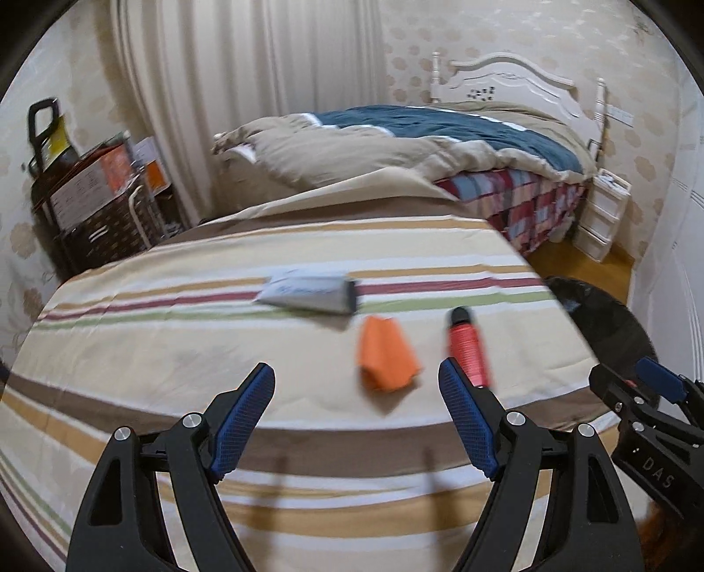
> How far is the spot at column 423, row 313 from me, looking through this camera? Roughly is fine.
20 cm
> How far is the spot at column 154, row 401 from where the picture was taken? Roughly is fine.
15 cm
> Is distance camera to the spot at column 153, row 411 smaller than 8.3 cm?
no
